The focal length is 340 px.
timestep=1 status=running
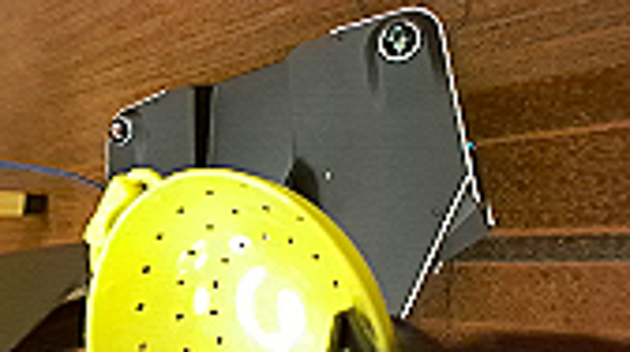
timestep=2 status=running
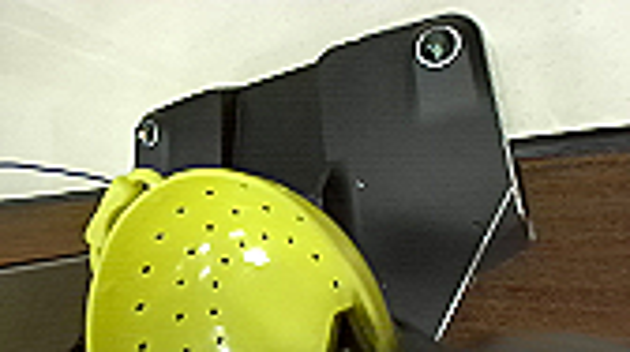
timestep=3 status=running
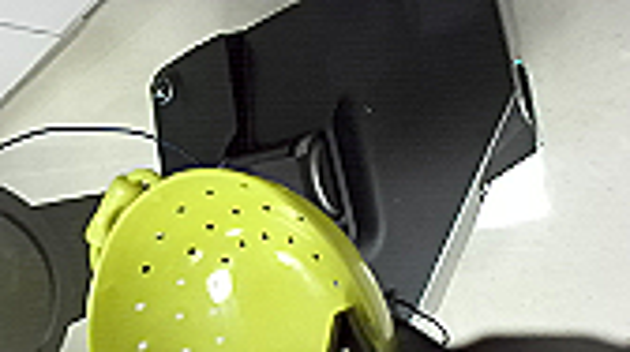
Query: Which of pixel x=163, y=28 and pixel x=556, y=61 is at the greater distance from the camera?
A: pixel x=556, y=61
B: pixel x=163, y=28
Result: B: pixel x=163, y=28
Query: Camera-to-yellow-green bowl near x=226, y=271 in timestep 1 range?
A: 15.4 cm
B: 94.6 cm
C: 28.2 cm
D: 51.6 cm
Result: A: 15.4 cm
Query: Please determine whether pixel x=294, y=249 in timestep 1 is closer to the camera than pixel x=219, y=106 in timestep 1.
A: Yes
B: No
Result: A: Yes
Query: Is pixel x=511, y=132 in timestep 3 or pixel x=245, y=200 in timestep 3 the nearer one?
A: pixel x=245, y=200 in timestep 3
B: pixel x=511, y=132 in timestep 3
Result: A: pixel x=245, y=200 in timestep 3
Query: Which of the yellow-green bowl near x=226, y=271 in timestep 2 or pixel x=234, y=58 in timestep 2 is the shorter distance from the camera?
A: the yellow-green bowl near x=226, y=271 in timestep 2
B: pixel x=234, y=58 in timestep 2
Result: A: the yellow-green bowl near x=226, y=271 in timestep 2
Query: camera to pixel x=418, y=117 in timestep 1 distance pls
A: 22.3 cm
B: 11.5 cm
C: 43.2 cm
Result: C: 43.2 cm
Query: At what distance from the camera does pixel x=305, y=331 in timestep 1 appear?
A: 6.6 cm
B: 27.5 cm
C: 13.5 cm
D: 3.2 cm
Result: C: 13.5 cm
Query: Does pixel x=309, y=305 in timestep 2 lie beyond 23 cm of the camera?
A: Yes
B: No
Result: B: No
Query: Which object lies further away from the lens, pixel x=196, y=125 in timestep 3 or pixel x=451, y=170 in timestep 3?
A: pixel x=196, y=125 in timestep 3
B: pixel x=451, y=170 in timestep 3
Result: A: pixel x=196, y=125 in timestep 3
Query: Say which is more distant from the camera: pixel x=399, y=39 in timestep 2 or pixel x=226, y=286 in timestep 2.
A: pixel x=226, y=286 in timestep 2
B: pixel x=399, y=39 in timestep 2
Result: B: pixel x=399, y=39 in timestep 2
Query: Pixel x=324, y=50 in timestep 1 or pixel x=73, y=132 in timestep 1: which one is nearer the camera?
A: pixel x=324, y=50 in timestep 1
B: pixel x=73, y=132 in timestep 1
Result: A: pixel x=324, y=50 in timestep 1
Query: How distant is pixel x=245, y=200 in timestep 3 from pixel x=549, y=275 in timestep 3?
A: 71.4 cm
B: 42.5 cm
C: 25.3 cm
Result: A: 71.4 cm
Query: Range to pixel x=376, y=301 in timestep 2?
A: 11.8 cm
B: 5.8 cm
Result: A: 11.8 cm
